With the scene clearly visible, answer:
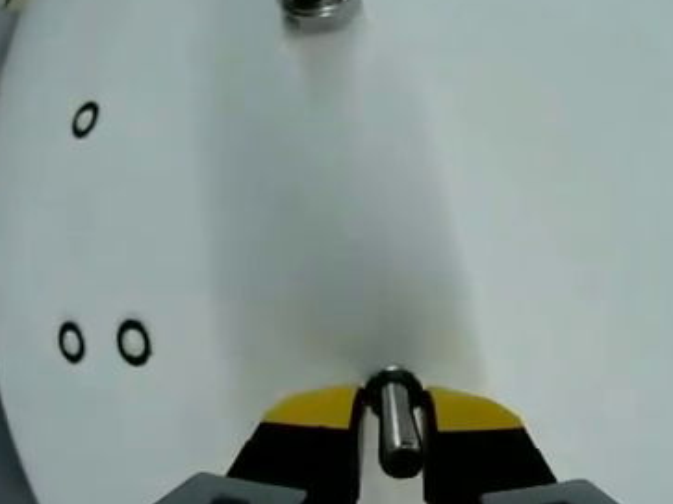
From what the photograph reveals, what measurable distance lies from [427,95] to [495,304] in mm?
82

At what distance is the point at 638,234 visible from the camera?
123 mm

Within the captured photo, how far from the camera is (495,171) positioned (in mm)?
132

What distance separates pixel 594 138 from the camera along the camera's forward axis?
0.422 ft

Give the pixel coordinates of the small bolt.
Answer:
(395,440)

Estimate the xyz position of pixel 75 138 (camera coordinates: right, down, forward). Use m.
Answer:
(-0.131, -0.052, 0.158)

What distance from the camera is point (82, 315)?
0.147 metres

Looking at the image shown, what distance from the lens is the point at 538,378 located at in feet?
0.402

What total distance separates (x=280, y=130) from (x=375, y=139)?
3.6 centimetres

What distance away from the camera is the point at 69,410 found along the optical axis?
14.4 centimetres

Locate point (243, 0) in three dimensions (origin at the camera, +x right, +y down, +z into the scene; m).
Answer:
(-0.047, -0.116, 0.154)

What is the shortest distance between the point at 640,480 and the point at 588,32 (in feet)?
0.678

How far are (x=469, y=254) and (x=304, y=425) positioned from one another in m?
0.081

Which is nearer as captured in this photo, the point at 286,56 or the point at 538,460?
the point at 538,460

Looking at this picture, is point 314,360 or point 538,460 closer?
point 538,460

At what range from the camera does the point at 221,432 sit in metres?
0.134

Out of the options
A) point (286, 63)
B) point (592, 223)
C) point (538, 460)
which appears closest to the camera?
point (538, 460)

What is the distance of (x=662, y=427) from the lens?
112 mm
